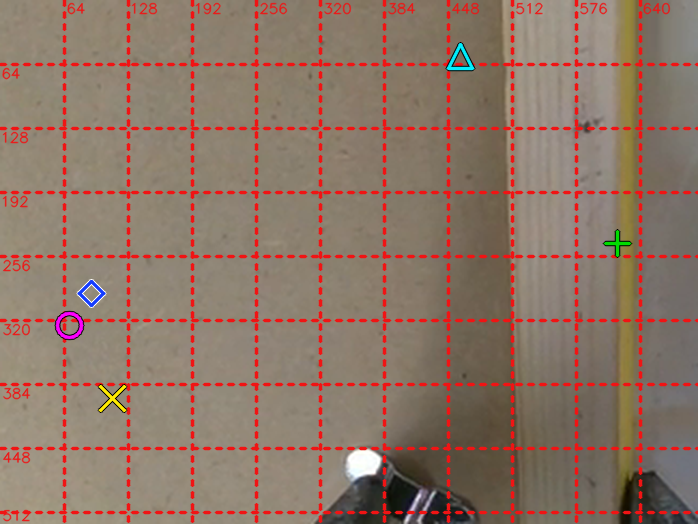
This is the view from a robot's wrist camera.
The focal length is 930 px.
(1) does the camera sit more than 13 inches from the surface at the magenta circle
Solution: no
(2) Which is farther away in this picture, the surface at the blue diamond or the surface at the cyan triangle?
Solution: surface at the blue diamond
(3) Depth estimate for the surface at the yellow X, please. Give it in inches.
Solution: 6.8
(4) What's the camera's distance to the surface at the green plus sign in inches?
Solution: 5.2
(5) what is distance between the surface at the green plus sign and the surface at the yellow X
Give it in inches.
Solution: 3.7
